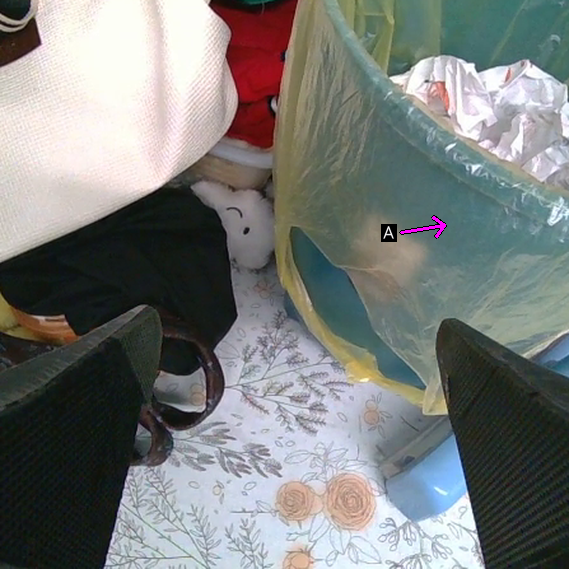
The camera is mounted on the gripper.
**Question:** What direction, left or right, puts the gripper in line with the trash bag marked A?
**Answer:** Right.

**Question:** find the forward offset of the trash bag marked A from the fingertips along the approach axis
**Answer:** About 4.7 cm.

